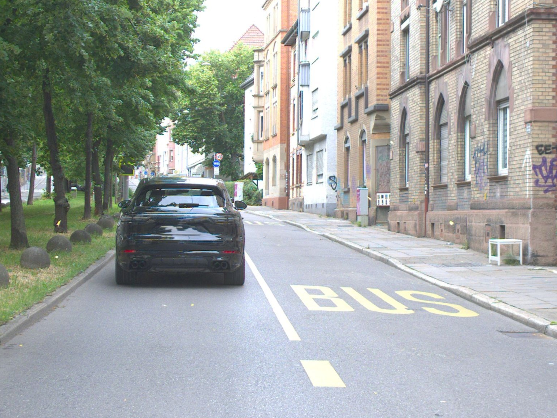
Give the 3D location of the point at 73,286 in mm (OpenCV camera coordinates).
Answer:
(-2894, 1087, 17441)

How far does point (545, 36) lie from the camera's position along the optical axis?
79.6ft

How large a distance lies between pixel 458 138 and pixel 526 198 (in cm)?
889

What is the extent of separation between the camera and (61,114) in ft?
108

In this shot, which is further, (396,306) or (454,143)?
(454,143)

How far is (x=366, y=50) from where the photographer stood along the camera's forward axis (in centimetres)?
4904

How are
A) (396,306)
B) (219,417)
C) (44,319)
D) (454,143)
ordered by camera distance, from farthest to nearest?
(454,143) → (396,306) → (44,319) → (219,417)

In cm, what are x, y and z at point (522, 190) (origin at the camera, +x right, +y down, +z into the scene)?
(507, -39, 2586)

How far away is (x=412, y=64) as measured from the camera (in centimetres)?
3948

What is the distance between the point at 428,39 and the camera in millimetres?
36383

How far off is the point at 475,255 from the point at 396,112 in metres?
17.9

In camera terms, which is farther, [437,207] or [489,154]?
[437,207]

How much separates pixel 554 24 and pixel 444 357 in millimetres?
14110

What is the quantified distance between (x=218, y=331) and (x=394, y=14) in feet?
106

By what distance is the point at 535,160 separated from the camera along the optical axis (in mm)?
24926

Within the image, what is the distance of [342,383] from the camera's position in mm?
9728

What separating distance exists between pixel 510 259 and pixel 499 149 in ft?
13.6

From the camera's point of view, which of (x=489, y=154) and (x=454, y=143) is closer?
(x=489, y=154)

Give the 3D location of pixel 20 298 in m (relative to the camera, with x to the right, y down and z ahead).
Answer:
(-3.02, 1.05, 14.40)

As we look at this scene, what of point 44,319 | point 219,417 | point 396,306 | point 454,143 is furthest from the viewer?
point 454,143

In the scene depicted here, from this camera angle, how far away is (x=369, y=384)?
9.80 meters

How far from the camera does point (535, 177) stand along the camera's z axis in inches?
980

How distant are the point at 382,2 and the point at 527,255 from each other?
878 inches
